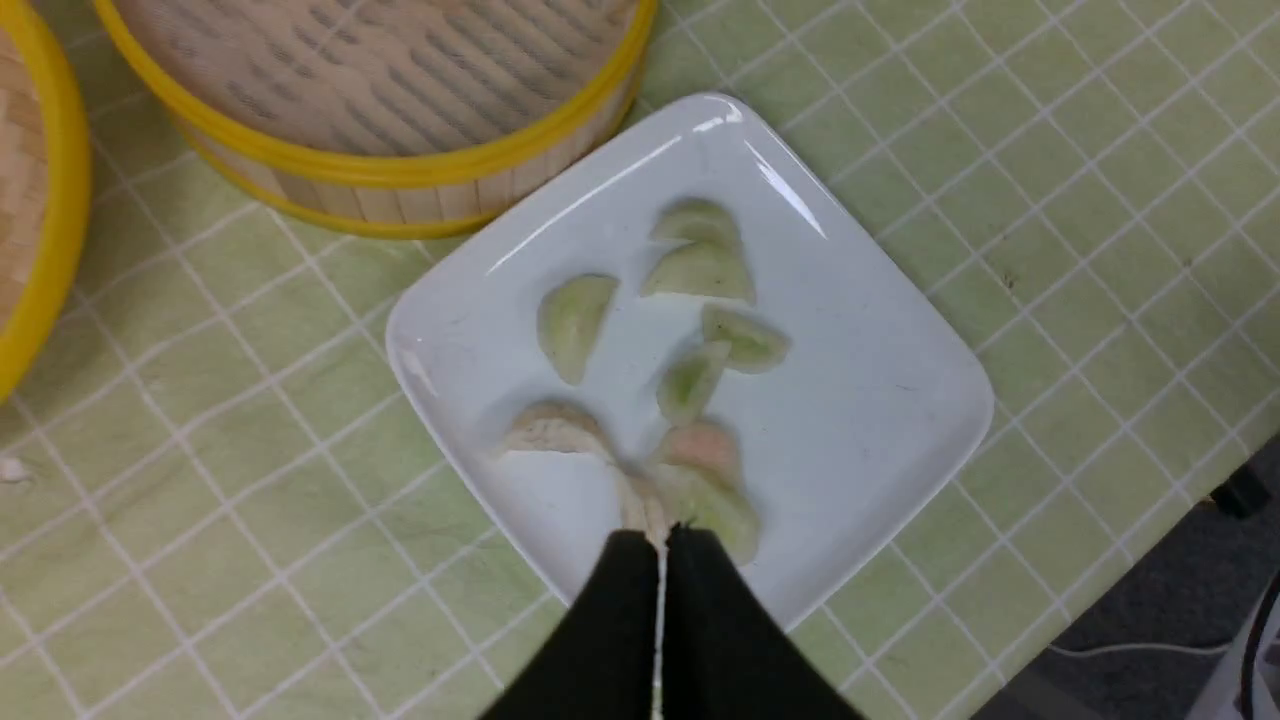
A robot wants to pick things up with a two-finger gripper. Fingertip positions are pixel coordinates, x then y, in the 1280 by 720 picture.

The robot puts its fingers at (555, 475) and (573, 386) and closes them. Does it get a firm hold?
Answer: Yes

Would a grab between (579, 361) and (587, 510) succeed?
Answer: No

